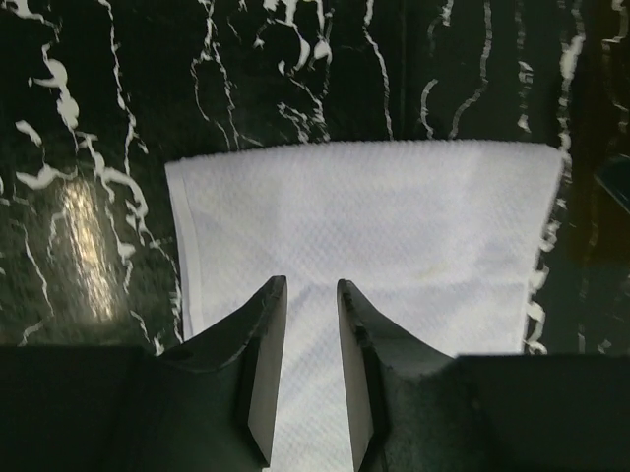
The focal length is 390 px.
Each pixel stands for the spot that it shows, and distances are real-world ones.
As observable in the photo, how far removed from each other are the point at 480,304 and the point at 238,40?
0.233 m

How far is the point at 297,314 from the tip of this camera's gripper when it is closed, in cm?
8.6

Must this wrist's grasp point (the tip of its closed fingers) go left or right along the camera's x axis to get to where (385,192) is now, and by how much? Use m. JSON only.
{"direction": "right", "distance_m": 0.043}

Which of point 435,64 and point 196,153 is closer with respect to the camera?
point 196,153

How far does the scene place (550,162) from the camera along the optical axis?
0.828 feet

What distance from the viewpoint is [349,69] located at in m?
0.210

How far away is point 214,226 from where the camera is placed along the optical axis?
0.673 feet

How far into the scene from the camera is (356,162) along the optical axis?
0.219 m

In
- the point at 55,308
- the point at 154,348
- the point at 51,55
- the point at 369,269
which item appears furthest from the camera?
the point at 369,269

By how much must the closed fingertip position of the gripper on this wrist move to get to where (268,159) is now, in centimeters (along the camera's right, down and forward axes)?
(-2.4, -6.2, 5.4)

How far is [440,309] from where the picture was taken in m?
0.267

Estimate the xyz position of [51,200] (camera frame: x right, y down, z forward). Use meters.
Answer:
(-0.127, -0.019, 0.182)

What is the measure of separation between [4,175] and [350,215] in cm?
17.2

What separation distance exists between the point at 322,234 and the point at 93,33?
147mm

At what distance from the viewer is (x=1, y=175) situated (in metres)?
0.173

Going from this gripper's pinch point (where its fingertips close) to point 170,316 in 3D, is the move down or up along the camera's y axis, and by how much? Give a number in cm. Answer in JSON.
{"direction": "down", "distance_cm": 2.3}

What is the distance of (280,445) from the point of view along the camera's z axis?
9.97 inches

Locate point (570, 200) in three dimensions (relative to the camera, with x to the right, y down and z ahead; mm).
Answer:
(190, -30, 285)

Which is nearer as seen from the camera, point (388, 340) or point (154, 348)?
point (388, 340)

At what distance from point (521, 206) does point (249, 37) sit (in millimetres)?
202

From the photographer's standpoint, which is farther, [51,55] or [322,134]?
[322,134]

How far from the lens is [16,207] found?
0.584 ft

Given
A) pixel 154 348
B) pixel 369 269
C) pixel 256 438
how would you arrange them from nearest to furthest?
pixel 256 438 < pixel 154 348 < pixel 369 269

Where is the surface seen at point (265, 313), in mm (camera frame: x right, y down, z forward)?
(-14, 20, 103)

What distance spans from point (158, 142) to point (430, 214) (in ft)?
0.534

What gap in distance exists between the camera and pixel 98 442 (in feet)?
0.095

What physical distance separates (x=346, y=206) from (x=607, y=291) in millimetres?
261
